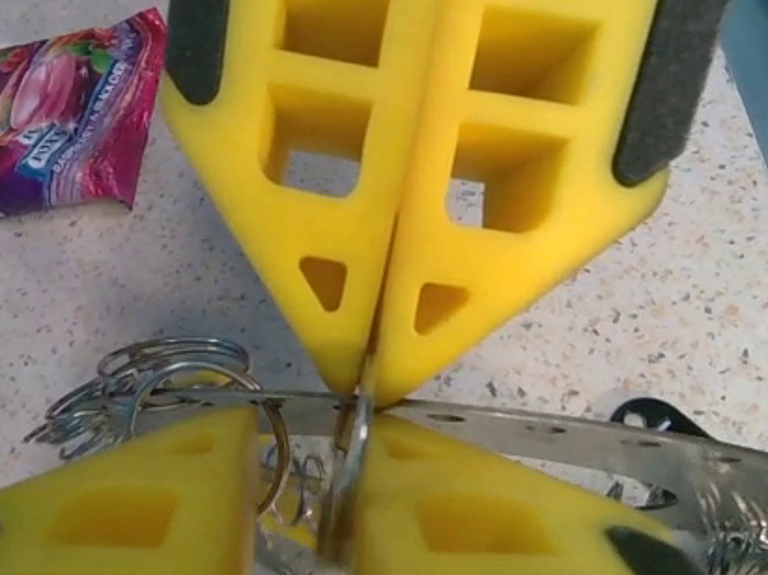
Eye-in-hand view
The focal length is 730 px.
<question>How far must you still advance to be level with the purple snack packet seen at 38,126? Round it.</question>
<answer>27 cm</answer>
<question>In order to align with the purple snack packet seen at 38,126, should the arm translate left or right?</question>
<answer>left</answer>
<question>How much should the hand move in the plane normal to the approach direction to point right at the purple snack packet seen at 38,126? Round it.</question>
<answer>13 cm left, then 7 cm down</answer>
